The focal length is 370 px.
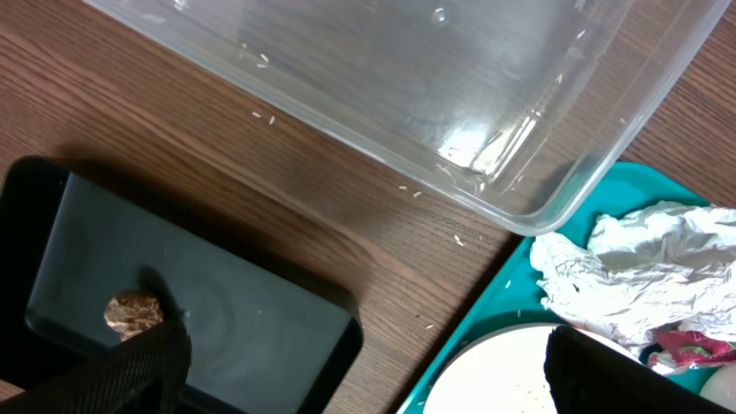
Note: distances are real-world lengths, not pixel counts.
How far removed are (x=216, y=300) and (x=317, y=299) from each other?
0.08m

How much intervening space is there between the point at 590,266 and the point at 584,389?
205mm

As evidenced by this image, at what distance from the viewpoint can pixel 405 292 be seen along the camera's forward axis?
30.0 centimetres

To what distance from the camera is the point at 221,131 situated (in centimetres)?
27.7

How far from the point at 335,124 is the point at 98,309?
256 millimetres

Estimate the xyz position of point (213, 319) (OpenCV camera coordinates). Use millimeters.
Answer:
(-129, 93, 310)

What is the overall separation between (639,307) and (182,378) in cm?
28.6

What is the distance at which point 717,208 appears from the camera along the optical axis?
25.3 centimetres

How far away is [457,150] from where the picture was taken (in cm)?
27.0

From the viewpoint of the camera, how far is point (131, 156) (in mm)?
285

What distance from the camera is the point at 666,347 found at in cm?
27.3

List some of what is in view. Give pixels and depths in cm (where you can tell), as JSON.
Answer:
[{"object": "shallow black tray", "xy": [231, 311], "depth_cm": 30.8}, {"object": "clear plastic rectangular tub", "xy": [460, 93]}]

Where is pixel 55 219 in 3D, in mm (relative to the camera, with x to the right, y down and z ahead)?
(-251, 9, 296)

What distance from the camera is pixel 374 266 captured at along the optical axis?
0.970 ft

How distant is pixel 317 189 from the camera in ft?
0.93

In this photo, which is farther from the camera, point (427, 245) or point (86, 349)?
point (86, 349)

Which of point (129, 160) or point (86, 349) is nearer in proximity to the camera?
point (129, 160)
